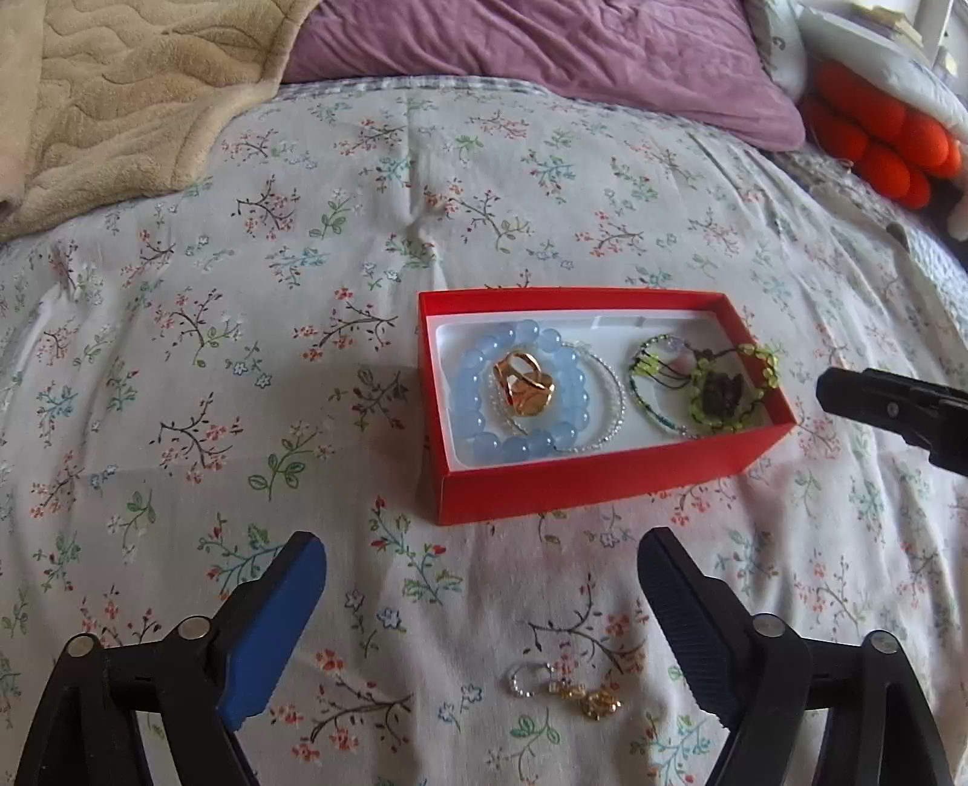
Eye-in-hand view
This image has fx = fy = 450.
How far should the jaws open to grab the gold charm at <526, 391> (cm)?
2.0
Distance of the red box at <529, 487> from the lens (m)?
0.176
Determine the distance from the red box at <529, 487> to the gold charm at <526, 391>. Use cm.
4.3
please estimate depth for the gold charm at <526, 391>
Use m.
0.194
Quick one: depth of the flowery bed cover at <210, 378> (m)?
0.220
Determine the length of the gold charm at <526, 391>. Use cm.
3.0
